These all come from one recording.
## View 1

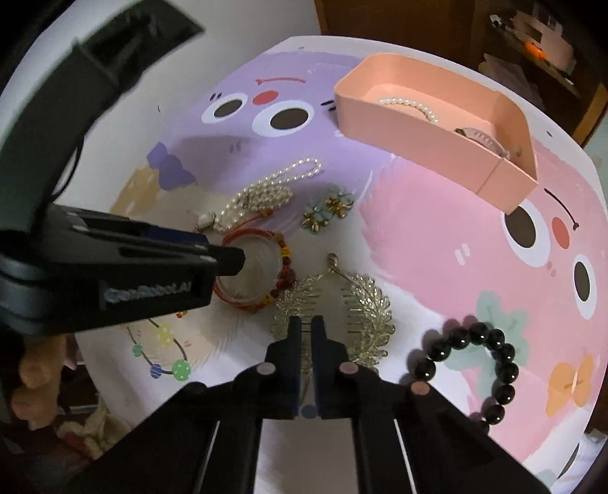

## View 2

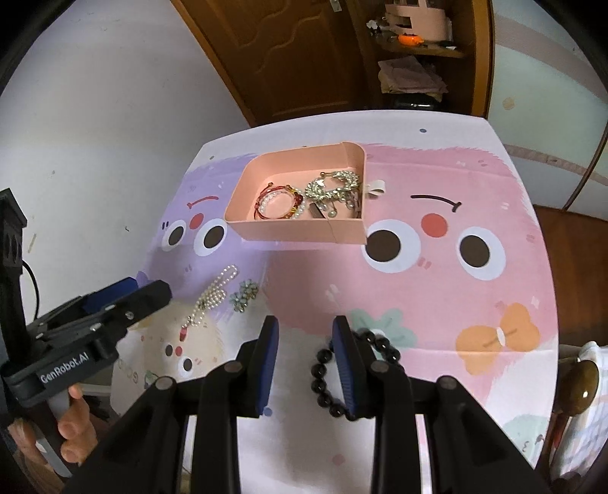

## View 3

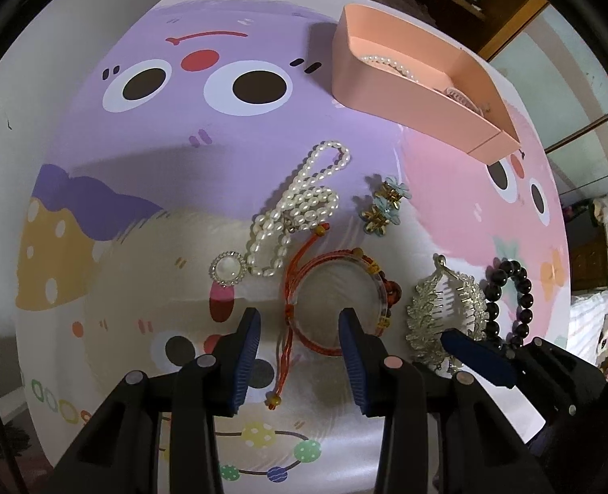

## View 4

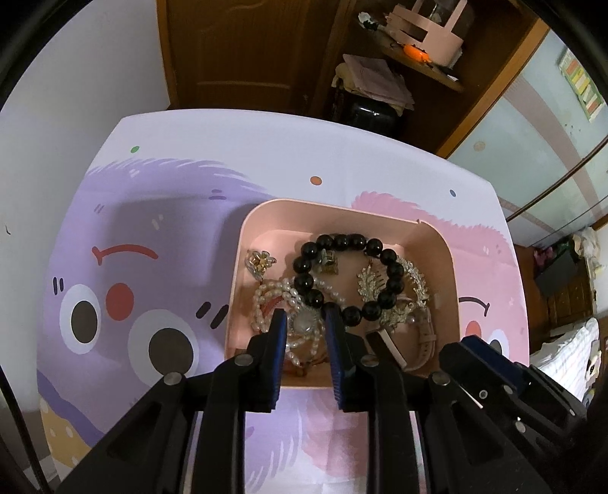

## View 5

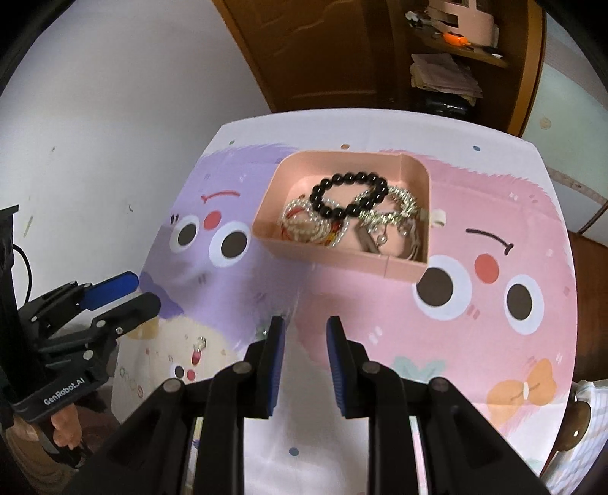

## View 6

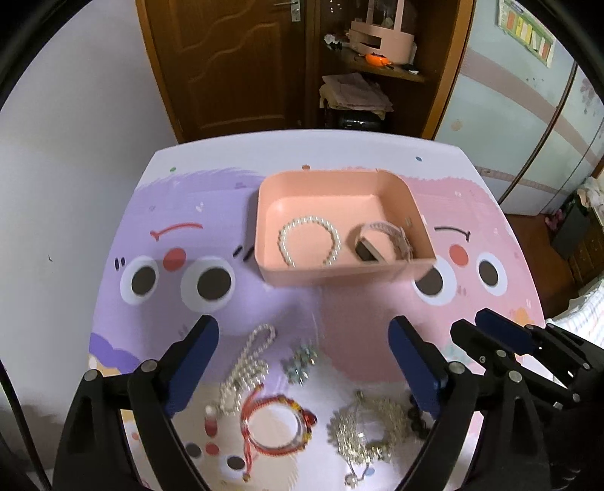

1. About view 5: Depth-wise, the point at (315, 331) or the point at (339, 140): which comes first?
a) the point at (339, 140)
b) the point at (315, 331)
b
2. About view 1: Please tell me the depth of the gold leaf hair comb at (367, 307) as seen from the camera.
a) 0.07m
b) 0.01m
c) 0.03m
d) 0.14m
d
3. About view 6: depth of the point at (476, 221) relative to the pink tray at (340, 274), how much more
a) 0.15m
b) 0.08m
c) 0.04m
b
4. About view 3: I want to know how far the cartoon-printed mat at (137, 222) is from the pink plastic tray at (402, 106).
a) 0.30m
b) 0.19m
b
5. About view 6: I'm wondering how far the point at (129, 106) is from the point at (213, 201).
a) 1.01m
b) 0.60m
a
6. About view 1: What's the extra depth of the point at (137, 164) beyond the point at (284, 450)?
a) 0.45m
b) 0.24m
a
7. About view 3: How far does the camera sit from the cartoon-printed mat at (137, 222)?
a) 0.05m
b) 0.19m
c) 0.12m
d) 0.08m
c
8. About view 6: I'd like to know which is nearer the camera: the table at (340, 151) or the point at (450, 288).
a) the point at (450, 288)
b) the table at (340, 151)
a
